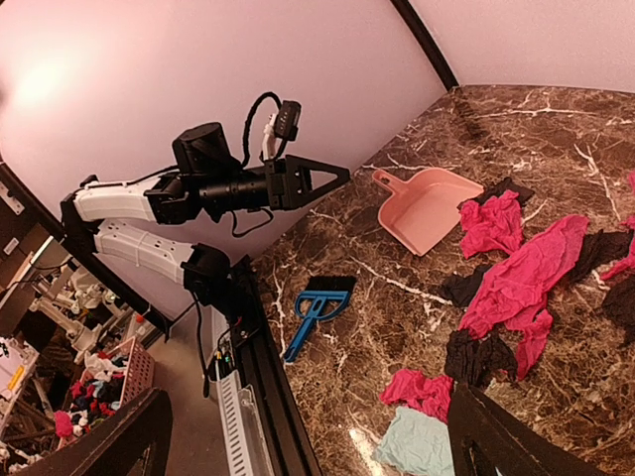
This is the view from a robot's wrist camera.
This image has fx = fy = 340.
Operator: If the wrist camera were rolled a full turn about its viewing axis before the shot, which side of the pink scrap at [427, 396] would the blue brush at [324, 290] appear on, left or right?
Robot: left
Operator: Would shifting the gripper to the right, as the camera sees it, shrink its sideways misalignment with the pink scrap at [427, 396]?
Robot: yes
